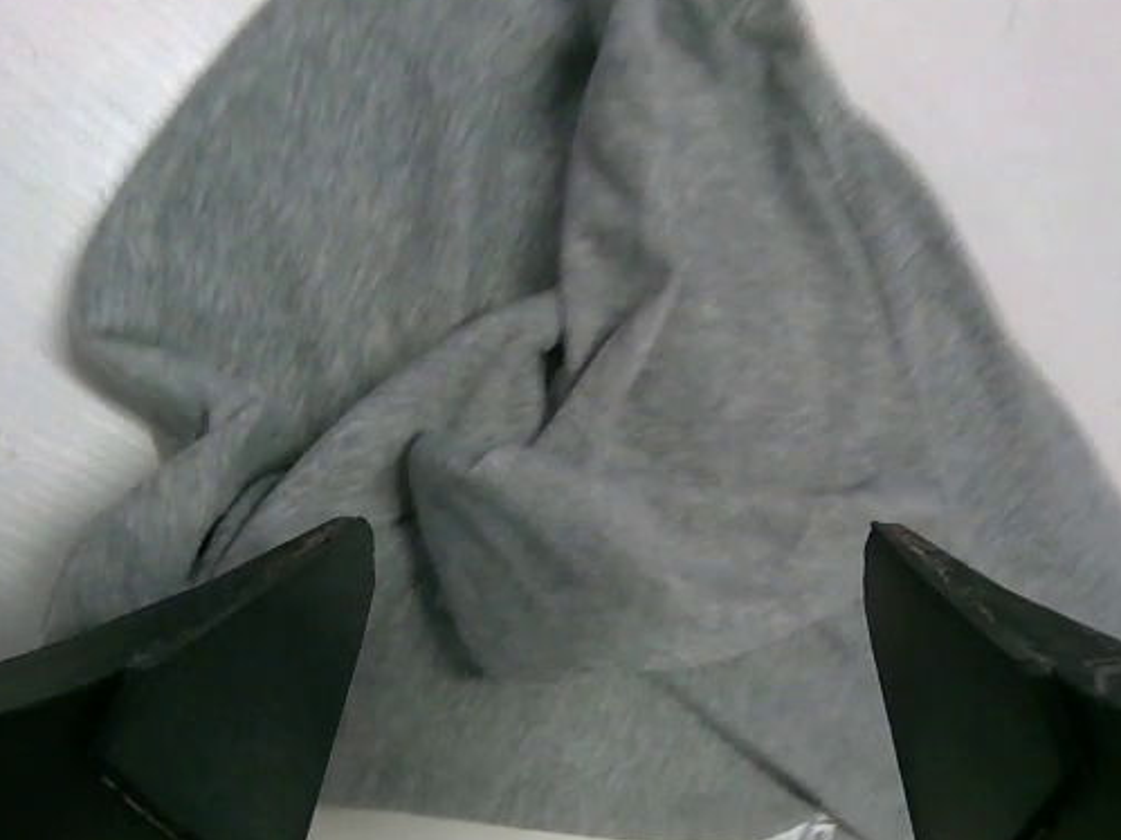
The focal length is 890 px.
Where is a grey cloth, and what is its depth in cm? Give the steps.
Pixel: (520, 259)
Endpoints: (243, 31), (765, 839)
Apparent span = √((765 − 243)² + (839 − 31)²) = 962 px
Actual span ≈ 27.4 cm
Distance from the camera = focal length × actual span / apparent span = 890 × 27.4 / 962 = 25.3 cm
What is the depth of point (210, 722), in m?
0.097
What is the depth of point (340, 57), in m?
0.211
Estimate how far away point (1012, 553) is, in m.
0.341
